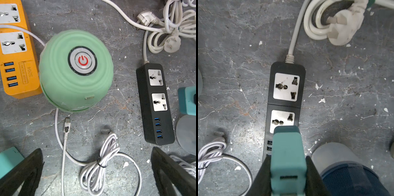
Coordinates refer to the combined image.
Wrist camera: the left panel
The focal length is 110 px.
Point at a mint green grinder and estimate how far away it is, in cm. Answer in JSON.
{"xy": [76, 71], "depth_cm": 10.5}
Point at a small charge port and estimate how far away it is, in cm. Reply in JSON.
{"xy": [89, 97], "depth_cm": 10.8}
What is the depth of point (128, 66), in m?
0.261
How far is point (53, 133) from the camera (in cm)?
19.3
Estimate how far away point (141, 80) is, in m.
0.248
